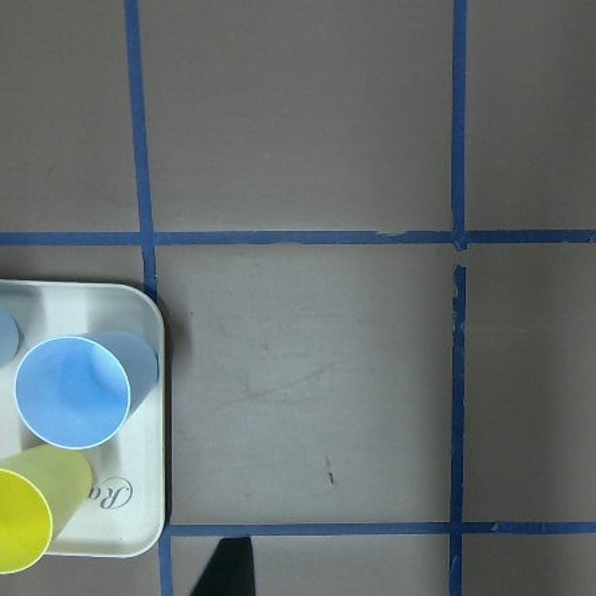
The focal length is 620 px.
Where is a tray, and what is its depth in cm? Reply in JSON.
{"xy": [117, 522], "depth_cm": 50.6}
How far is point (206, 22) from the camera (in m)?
0.453
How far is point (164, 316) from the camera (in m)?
0.484
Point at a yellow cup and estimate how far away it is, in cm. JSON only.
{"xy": [19, 501], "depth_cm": 47.0}
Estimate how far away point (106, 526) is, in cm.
50.7
